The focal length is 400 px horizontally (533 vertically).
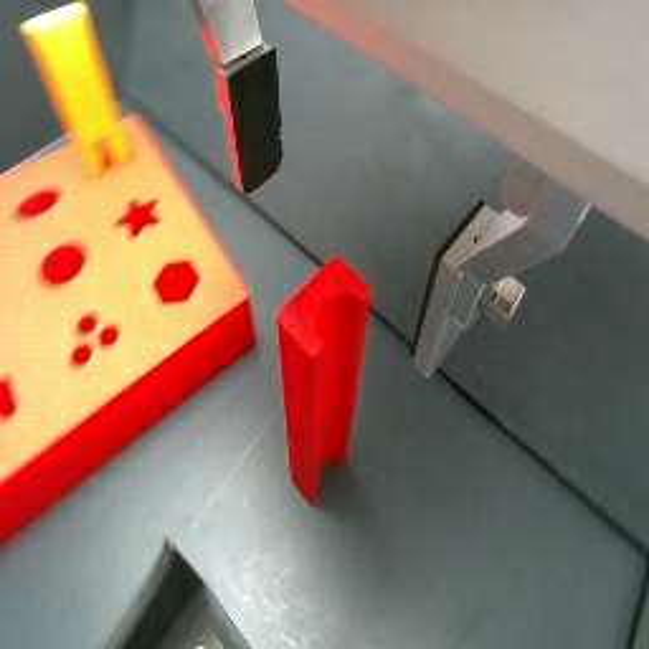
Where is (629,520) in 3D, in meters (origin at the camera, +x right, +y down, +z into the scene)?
(0.214, 0.101, 0.268)

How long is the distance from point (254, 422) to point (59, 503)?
0.144 meters

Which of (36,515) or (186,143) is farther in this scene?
(186,143)

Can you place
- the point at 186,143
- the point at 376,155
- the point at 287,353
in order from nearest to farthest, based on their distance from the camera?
the point at 287,353, the point at 376,155, the point at 186,143

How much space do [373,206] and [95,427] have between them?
252 mm

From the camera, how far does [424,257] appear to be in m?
0.326

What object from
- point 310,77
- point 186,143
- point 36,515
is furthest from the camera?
point 186,143

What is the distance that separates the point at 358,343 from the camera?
0.198 meters

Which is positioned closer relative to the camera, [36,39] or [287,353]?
[287,353]

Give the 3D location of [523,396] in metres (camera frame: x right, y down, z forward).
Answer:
(0.155, 0.041, 0.295)

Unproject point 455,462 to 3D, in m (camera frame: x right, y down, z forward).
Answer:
(0.104, 0.078, 0.297)

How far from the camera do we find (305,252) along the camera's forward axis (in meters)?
0.391

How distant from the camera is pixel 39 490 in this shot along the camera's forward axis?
10.33 inches

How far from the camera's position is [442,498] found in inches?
11.25

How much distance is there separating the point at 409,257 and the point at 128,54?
0.415 meters

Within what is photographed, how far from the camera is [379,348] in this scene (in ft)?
1.121

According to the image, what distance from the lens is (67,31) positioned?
0.295 m

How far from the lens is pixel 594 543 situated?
0.272m

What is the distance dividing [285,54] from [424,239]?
196mm

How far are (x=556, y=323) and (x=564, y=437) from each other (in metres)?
0.062

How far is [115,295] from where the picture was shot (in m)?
0.301

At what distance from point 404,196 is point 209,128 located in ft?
0.770
